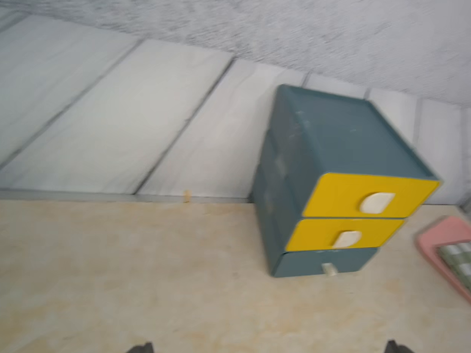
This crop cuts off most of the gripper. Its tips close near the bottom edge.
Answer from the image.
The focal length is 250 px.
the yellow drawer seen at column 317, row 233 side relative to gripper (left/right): right
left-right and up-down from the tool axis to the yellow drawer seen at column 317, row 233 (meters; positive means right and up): 0.082, -0.110
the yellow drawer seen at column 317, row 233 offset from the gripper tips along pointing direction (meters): 0.247
